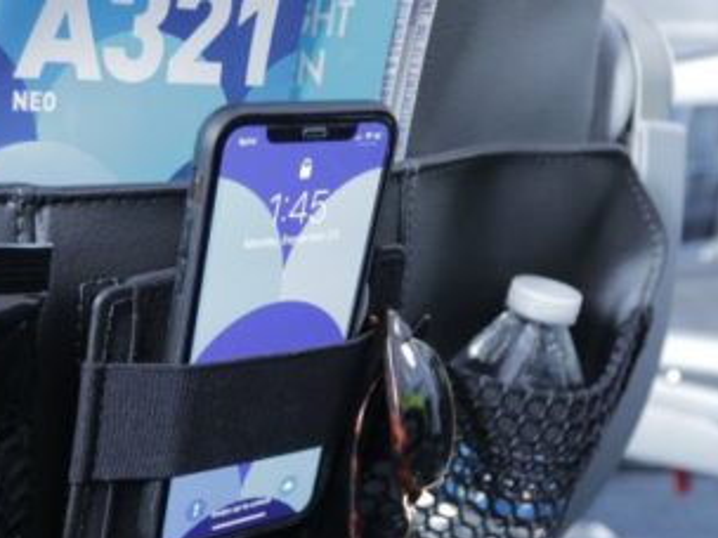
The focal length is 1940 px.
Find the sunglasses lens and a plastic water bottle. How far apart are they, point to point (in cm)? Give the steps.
Sunglasses lens: at (419, 402), depth ≈ 64.9 cm
Plastic water bottle: at (520, 366), depth ≈ 71.3 cm
Difference across the image ≈ 4.6 cm
Depth difference = 71.3 − 64.9 = 6.4 cm
Total distance = √(difference across the image² + depth difference²) = √(4.6² + 6.4²) = 7.9 cm
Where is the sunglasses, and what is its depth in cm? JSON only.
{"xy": [383, 529], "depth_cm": 69.5}
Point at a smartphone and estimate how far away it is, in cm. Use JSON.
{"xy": [268, 289], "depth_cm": 61.0}
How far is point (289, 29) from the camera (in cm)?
61.8
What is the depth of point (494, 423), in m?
0.70
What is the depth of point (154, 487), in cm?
60.7
